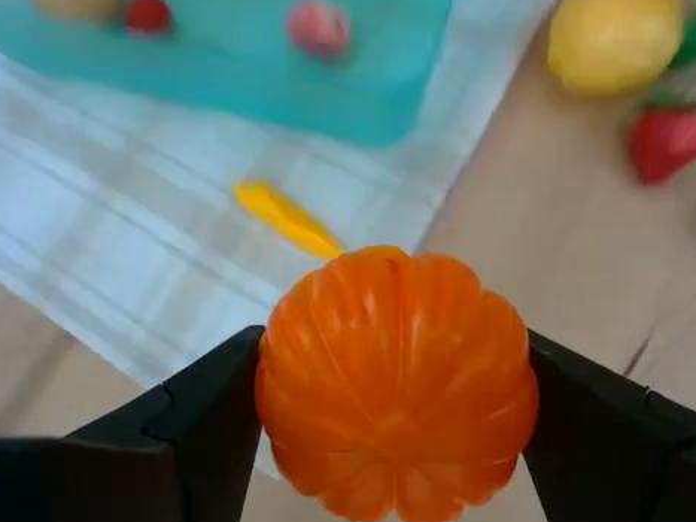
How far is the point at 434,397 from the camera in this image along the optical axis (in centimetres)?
7.1

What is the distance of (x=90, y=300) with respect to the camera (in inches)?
8.89

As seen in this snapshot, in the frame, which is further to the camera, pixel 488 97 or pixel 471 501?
pixel 488 97

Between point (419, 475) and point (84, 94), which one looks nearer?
point (419, 475)

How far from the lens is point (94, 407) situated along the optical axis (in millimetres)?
215

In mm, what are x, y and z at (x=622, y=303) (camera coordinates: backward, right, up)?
(-219, 123, -19)

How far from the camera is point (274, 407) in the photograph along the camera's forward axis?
0.08 metres

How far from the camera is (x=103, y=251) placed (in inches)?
9.18

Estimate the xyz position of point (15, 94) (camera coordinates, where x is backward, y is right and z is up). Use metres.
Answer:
(-0.262, -0.186, 0.093)

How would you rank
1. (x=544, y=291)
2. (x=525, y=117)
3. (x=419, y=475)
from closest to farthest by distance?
(x=419, y=475) → (x=544, y=291) → (x=525, y=117)

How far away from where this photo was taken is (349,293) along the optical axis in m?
0.08

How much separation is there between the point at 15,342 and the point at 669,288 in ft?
1.00

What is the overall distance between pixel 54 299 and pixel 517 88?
25.2 cm

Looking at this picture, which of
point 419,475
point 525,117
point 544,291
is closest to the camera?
point 419,475

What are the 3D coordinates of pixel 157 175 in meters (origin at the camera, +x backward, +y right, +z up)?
(-0.245, -0.098, 0.044)

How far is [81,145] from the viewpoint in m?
0.25

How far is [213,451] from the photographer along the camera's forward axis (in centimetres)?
7.2

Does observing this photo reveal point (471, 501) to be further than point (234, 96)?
No

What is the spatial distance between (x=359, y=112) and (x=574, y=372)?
19.1 cm

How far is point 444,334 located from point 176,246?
0.19 meters

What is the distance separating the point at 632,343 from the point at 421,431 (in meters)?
0.18

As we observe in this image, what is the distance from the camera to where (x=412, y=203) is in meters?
0.23

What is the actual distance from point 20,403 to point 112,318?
5.8 cm
